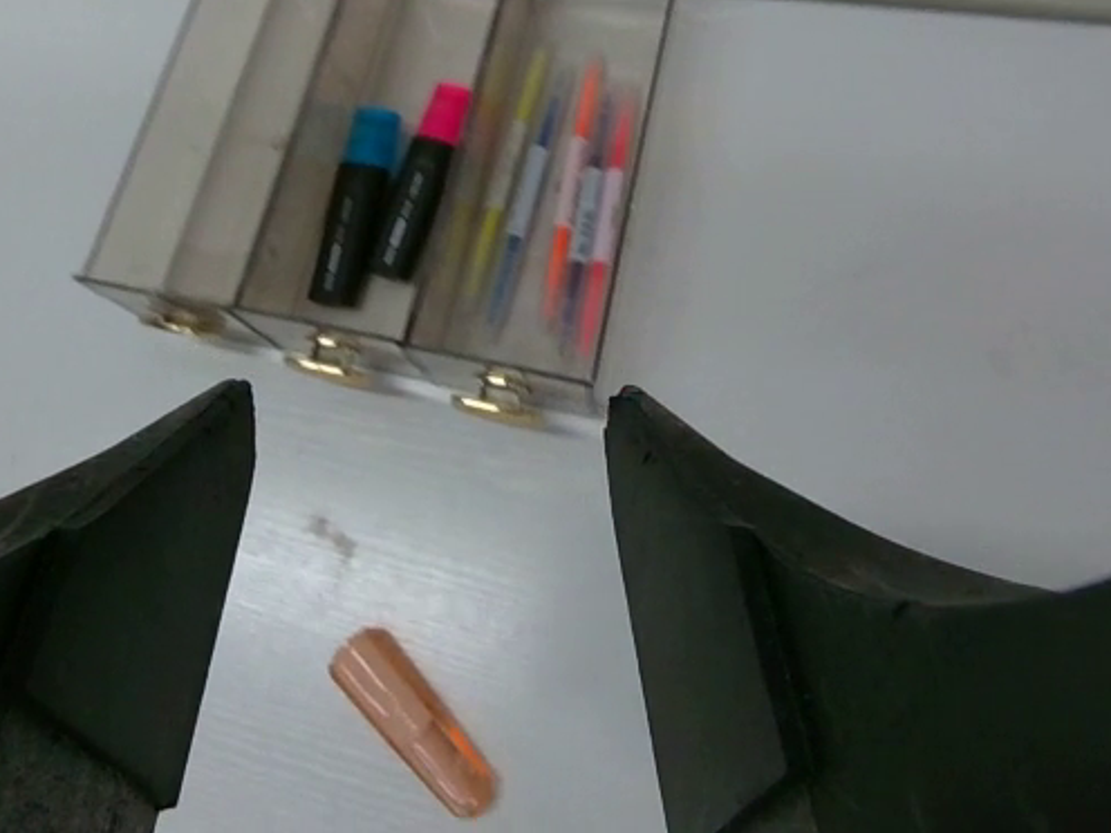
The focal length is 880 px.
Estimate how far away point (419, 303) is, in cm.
38.1
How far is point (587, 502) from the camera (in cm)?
38.7
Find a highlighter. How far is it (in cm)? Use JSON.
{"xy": [368, 157], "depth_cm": 44.3}
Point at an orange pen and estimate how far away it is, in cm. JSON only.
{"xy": [587, 101], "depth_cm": 44.5}
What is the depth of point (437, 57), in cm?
47.9
